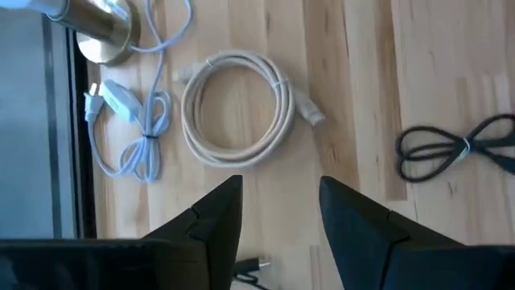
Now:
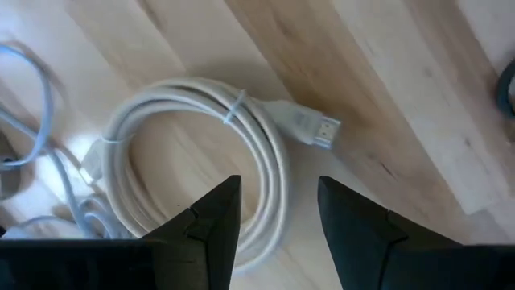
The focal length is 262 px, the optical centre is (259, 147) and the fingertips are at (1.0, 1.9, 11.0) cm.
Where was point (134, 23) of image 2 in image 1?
[256, 19]
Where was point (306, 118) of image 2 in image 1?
[310, 106]
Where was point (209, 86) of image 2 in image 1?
[275, 66]
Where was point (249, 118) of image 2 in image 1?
[285, 90]
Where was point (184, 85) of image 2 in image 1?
[263, 58]
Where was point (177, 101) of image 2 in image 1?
[255, 64]
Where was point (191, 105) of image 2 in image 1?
[261, 69]
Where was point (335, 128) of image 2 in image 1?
[321, 117]
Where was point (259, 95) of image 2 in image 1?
[294, 84]
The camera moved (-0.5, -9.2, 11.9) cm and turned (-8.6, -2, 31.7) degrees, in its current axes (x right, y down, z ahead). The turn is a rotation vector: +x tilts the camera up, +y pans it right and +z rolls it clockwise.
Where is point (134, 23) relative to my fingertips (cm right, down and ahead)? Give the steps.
In image 1: (256, 19)
Lens distortion: small
With the camera's turn undone = (256, 19) rotated by (8.6, 2, -31.7) degrees = (181, -11)
Disparity in x = 181 - 134 = 47 px
Pixels from centre = 181 - 259 = -78 px
Depth = (focal length * move right - pixels from centre * move ahead) / disparity = (262 * (-0.5) - (-78) * 11.9) / 47 = (-131 - (-928.2)) / 47 = 797.2 / 47 = 17.0 cm
Right of the camera = (x - centre x) * depth / focal length = (134 - 259) * 17.0 / 262 = -8.1 cm
Down from the camera = (y - centre y) * depth / focal length = (23 - 147) * 17.0 / 262 = -8.0 cm
Offset = (right, down, depth) - fingertips = (-8.1, -8.0, 17.0) - (1.0, 1.9, 11.0) = (-9.1, -9.9, 6.0) cm
Between the fingers? no
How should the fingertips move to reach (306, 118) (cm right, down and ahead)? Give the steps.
In image 1: (310, 106)
Lens distortion: small
With the camera's turn undone = (310, 106) rotated by (8.6, 2, -31.7) degrees = (280, 41)
Disparity in y = 41 - 118 = -77 px
Pixels from centre = 41 - 147 = -106 px
Depth = (focal length * move down - pixels from centre * move ahead) / disparity = (262 * (-9.2) - (-106) * 11.9) / (-77) = (-2410.4 - (-1261.4)) / (-77) = -1149 / (-77) = 14.9 cm
Right of the camera = (x - centre x) * depth / focal length = (306 - 259) * 14.9 / 262 = 2.7 cm
Down from the camera = (y - centre y) * depth / focal length = (118 - 147) * 14.9 / 262 = -1.6 cm
Offset = (right, down, depth) - fingertips = (2.7, -1.6, 14.9) - (1.0, 1.9, 11.0) = (1.7, -3.5, 3.9) cm
Between the fingers? no
